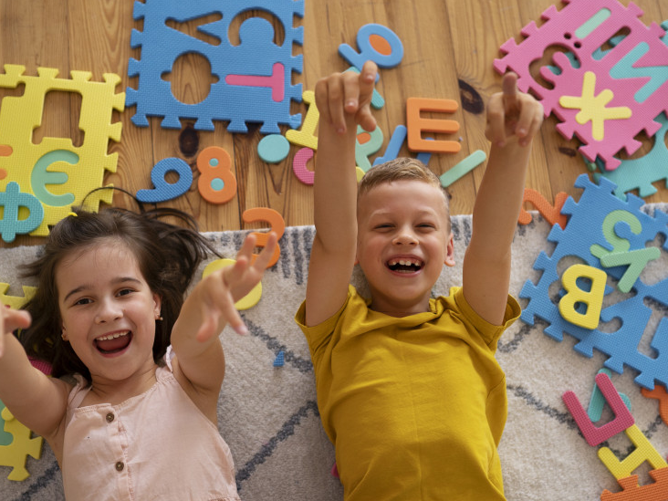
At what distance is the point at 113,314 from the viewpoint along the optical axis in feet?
3.46

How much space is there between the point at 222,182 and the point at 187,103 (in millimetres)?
201

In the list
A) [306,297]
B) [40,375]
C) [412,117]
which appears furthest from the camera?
[412,117]

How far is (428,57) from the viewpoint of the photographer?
153cm

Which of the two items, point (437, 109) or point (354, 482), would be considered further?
point (437, 109)

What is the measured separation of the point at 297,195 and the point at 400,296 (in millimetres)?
372

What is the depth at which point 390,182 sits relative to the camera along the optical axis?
1194 mm

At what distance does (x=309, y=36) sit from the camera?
1.49m

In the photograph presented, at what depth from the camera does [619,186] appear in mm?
1479

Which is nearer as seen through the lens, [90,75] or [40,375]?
[40,375]

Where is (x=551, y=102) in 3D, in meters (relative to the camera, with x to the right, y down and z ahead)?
(0.50, -0.34, 1.51)

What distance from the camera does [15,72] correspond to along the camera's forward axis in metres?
1.37

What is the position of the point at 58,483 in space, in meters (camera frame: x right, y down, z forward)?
(-0.52, 0.44, 1.17)

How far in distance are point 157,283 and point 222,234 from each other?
0.20 metres

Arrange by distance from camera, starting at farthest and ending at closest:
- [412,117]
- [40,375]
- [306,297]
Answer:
[412,117], [306,297], [40,375]

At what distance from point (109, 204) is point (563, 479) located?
107 centimetres

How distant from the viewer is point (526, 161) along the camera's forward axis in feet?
3.39

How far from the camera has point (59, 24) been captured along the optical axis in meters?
1.43

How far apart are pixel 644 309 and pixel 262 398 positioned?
83 centimetres

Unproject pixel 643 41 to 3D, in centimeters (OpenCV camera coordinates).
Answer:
(74, -50, 158)

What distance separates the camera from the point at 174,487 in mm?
1022

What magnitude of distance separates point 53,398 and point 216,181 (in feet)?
1.79
